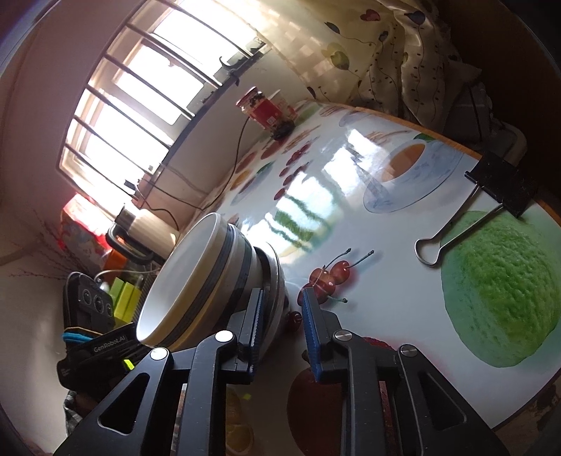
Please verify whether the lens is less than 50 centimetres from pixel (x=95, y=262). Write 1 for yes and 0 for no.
0

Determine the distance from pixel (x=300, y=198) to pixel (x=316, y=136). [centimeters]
14

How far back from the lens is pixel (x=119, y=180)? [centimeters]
70

